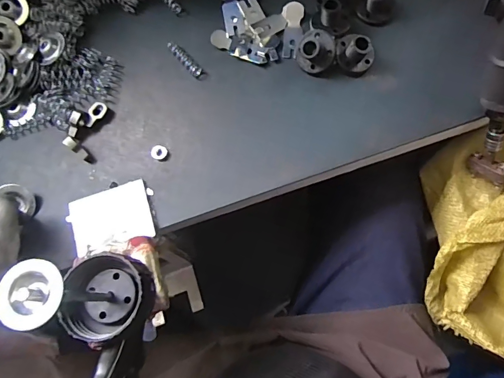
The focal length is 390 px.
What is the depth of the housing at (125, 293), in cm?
30.9
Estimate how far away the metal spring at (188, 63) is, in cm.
42.1
